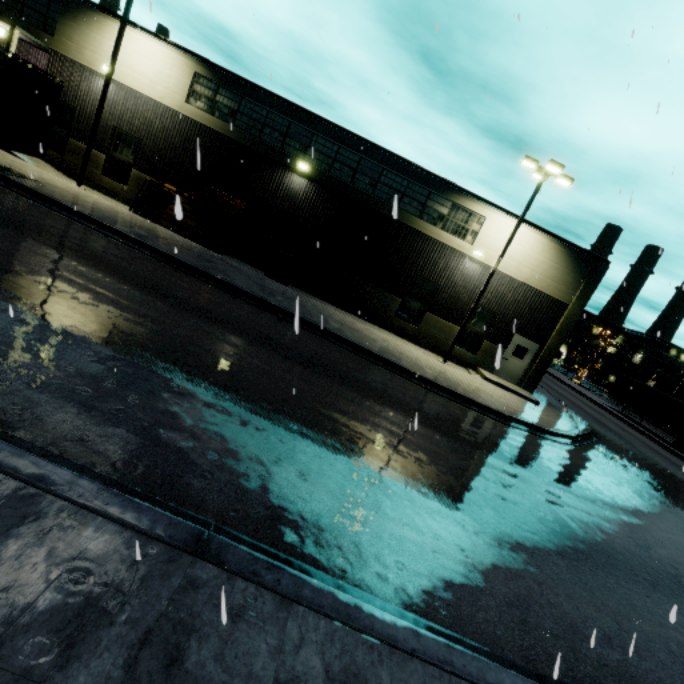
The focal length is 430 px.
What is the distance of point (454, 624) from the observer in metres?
4.41

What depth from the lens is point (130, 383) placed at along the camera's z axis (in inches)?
249

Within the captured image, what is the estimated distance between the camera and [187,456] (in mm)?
5224

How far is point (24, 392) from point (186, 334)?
425cm

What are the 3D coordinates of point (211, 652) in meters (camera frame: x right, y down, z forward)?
(-0.88, 2.12, 2.81)

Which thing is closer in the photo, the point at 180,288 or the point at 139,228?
the point at 180,288

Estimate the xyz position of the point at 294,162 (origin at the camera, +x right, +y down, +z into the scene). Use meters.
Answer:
(-2.33, -8.97, 22.35)

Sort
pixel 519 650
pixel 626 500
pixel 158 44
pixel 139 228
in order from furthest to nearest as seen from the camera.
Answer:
pixel 158 44 > pixel 139 228 > pixel 626 500 > pixel 519 650

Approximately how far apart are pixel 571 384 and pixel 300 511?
174ft

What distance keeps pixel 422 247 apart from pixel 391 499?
58.5 ft

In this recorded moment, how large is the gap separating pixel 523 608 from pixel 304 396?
530cm

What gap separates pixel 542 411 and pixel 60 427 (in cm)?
1998

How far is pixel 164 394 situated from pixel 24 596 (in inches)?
154

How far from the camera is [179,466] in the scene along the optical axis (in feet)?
16.4

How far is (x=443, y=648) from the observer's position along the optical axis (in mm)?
3648

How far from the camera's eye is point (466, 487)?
8098mm

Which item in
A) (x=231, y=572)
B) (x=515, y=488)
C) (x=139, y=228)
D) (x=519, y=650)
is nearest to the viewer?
(x=231, y=572)

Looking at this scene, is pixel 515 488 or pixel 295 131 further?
pixel 295 131

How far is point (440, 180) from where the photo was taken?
21.6 meters

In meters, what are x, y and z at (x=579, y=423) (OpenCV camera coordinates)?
(12.63, 4.36, 21.77)

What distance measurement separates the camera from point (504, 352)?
22825mm

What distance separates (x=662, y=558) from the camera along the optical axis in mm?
9217
